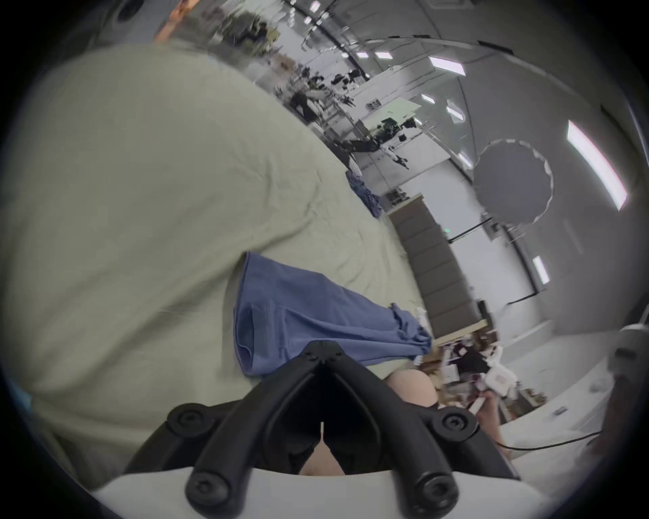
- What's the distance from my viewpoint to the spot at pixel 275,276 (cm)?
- Around 24.4 centimetres.
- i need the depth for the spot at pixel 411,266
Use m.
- Around 1.376 metres.
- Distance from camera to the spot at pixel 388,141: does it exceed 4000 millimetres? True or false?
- False.
